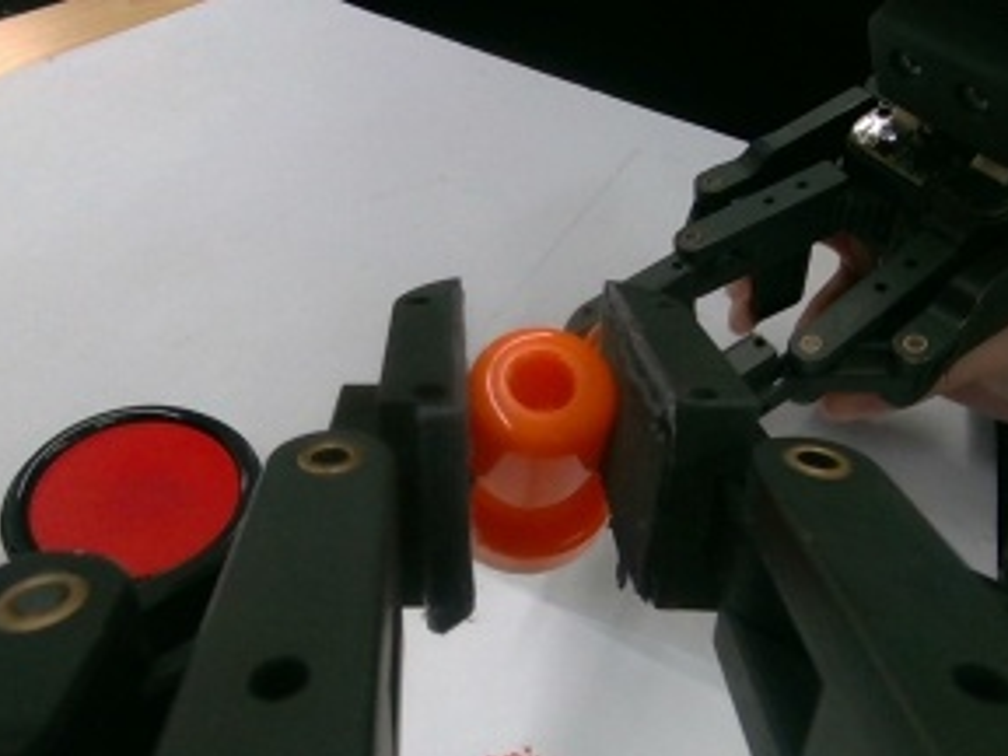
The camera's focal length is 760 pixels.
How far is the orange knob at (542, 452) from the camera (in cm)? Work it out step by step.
Physical size ≈ 3.2 cm
Edge pixels: (542, 330), (542, 568)
Size in the image = 568 - 330 = 238 px
Depth = focal length · physical size / size in the image = 760 · 3.2 / 238 = 10.2 cm
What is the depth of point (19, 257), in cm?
29.2
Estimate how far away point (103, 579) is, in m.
0.06
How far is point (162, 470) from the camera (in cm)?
22.0
